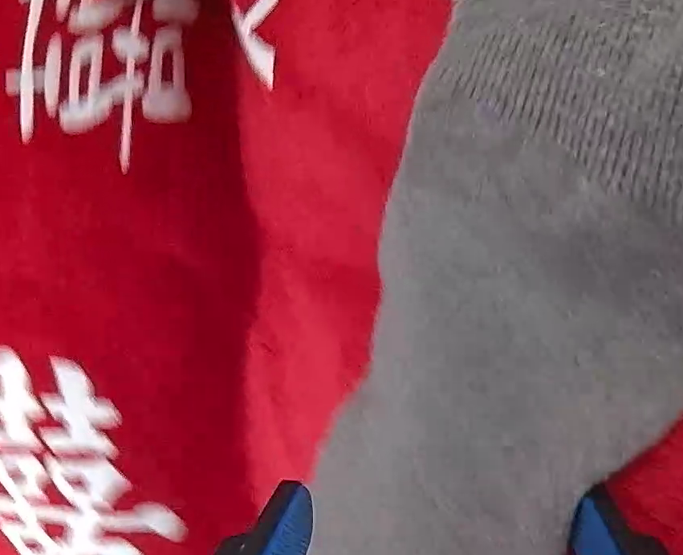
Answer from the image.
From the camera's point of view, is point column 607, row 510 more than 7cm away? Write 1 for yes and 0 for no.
1
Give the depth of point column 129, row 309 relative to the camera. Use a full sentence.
The image puts point column 129, row 309 at a depth of 37.8cm.
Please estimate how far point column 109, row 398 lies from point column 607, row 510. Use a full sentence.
Measured in 3D, the distance from point column 109, row 398 to point column 607, row 510 is 39.2cm.
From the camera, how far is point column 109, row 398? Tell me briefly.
Point column 109, row 398 appears at a camera distance of 37.9cm.
